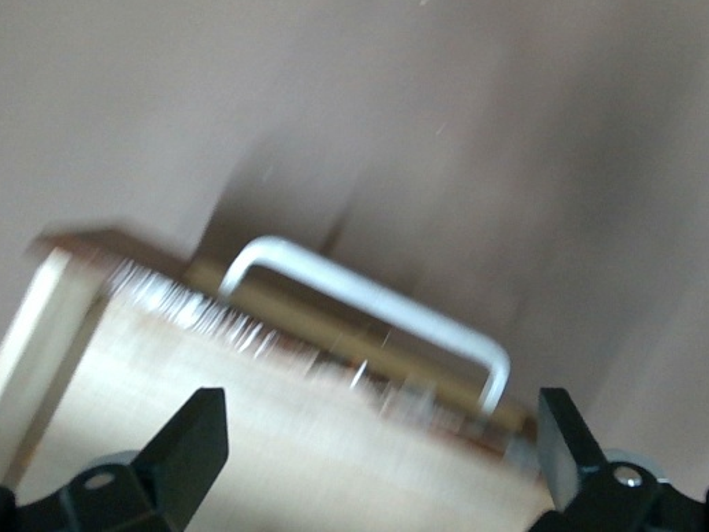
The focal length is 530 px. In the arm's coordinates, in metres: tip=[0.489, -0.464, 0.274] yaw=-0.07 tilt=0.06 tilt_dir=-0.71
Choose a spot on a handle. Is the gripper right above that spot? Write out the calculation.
Handle: at (383, 306)
Going straight down, the gripper lands at: (386, 243)
Error right in the picture: about -0.002 m
Error up in the picture: about -0.015 m
Picture right, in the arm's axes = (cos(yaw), sin(yaw)) = (cos(-0.07), sin(-0.07)) = (0.998, -0.070)
Picture up, in the arm's axes = (-sin(yaw), cos(yaw)) = (0.070, 0.998)
Move = error right * picture right + error up * picture up = -0.002 * (0.998, -0.070) + (-0.015) * (0.070, 0.998) = (-0.003, -0.015) m
Goal = tip + move = (0.489, -0.464) + (-0.003, -0.015) = (0.486, -0.479) m
Length of the move = sqrt((-0.003)^2 + (-0.015)^2) = 0.015 m
Lined up (within 0.02 m)? 0.015 < 0.02, so yes
